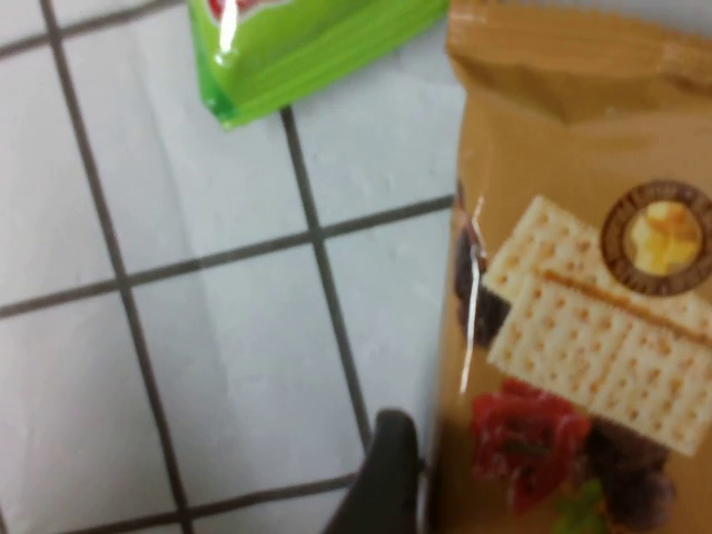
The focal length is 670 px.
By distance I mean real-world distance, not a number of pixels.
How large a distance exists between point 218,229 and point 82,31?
0.158ft

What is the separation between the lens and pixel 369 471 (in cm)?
9.3

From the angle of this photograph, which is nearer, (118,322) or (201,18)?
(201,18)

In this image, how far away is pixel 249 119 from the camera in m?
0.128

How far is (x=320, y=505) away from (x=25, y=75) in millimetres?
109

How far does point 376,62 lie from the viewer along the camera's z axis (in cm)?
13.0

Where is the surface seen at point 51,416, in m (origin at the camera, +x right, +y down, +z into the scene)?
(-0.066, 0.030, 0.149)

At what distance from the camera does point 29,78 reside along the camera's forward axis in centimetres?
14.0

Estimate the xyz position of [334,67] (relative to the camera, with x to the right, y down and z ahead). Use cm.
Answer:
(-0.4, -4.0, 12.6)

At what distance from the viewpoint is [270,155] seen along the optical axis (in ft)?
0.448

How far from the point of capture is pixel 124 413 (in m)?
0.147

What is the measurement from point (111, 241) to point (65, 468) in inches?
2.04

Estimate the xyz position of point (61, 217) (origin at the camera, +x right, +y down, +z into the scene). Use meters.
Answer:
(-0.061, -0.014, 0.143)

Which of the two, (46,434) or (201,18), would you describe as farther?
(46,434)

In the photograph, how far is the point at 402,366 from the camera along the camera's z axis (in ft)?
0.454

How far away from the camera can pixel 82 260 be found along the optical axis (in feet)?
0.473

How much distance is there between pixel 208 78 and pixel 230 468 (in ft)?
0.264

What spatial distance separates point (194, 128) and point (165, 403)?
0.191 ft

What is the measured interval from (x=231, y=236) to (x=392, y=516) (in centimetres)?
7.5

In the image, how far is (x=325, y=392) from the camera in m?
0.141
